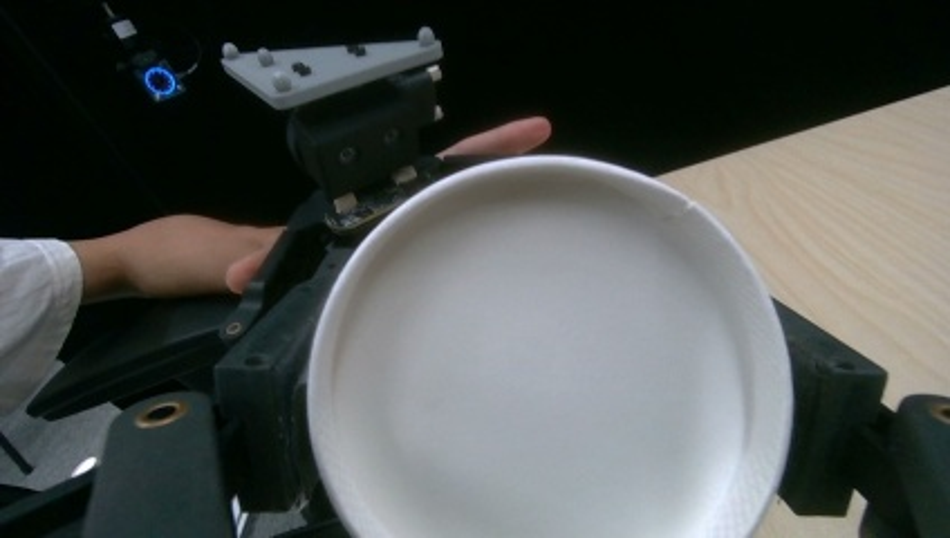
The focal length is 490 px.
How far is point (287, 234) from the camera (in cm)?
19.1
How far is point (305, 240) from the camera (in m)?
0.19
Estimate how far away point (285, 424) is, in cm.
6.8
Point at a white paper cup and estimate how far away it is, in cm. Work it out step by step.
Position in the image: (550, 397)
Edge pixels: (314, 347), (785, 347)
Size in the image = 785 - 314 = 471 px
True size: about 6.7 cm
Depth = focal length * true size / size in the image = 490 * 6.7 / 471 = 7.0 cm
